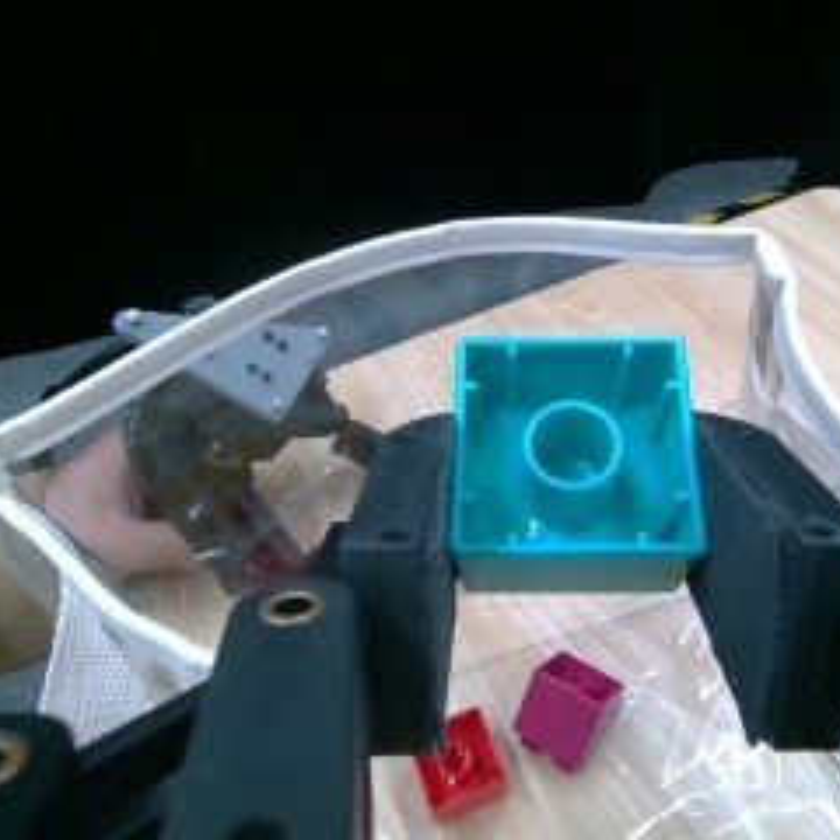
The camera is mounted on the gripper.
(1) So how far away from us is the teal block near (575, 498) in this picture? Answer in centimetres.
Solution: 9.7
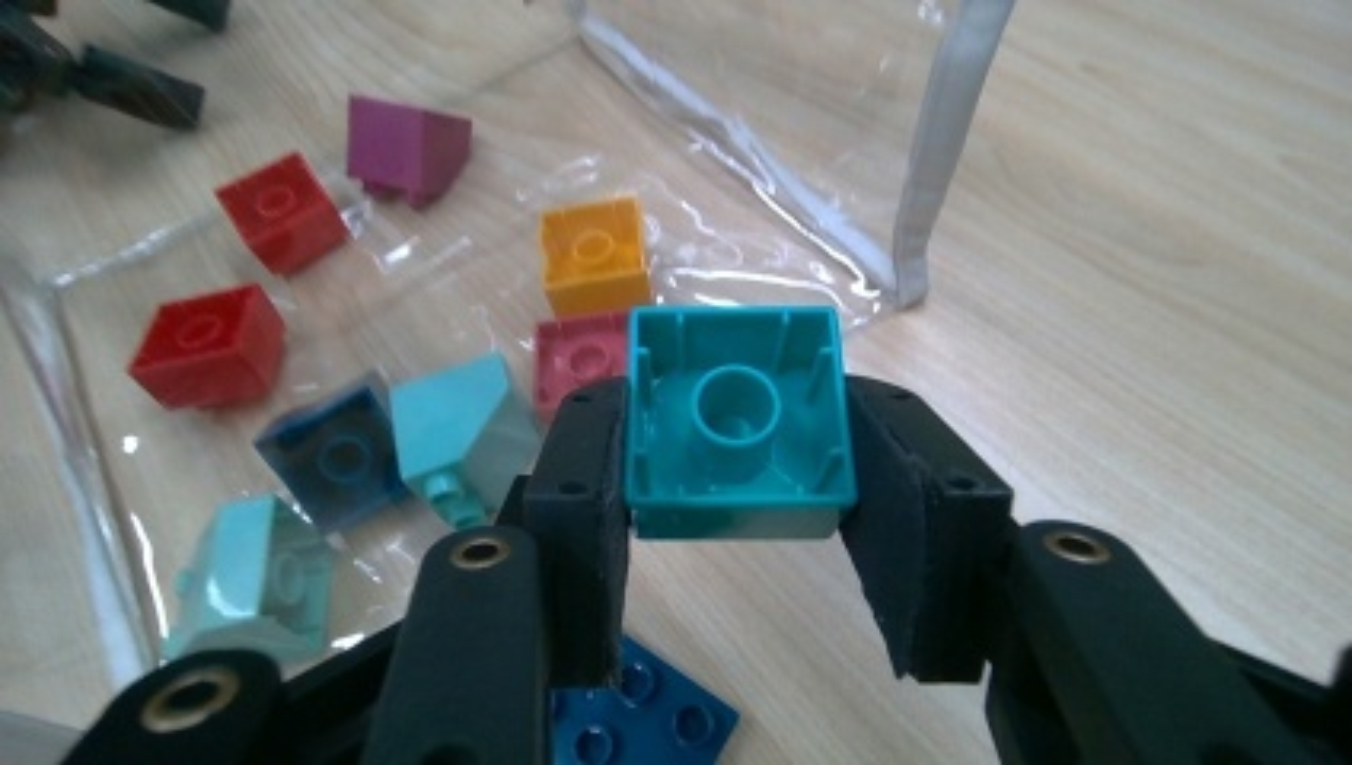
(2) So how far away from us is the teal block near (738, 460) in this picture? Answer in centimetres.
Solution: 9.5
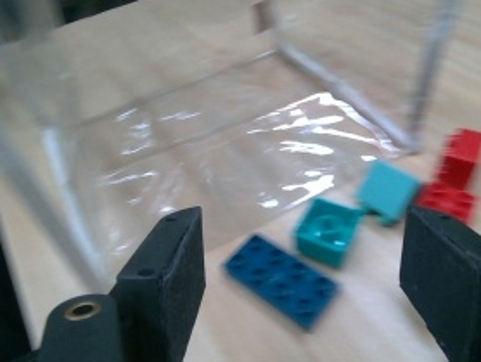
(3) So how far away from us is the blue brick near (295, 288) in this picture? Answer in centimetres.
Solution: 20.9
